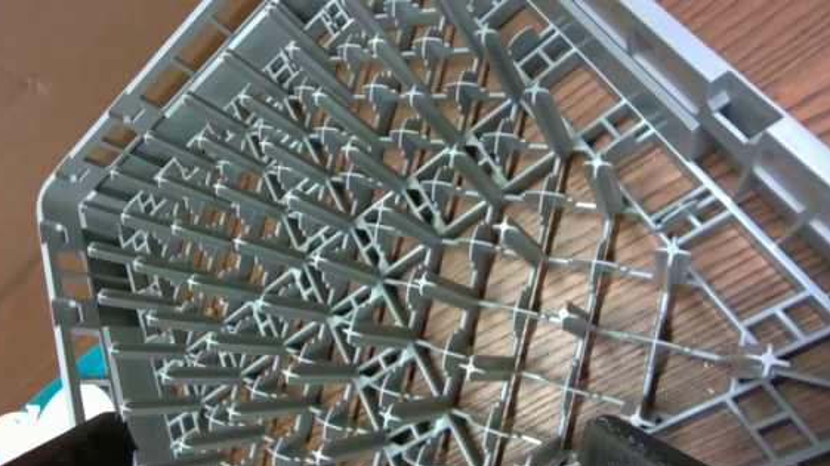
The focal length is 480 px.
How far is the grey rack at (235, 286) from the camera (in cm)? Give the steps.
Physical span ≈ 56.5 cm
Edge pixels: (46, 265), (801, 265)
Span in the image = 801 − 46 = 755 px
Distance from the camera = focal length × physical span ÷ span in the image = 480 × 56.5 ÷ 755 = 35.9 cm
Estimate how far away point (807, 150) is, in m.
0.177
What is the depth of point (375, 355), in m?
0.353
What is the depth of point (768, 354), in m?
0.231
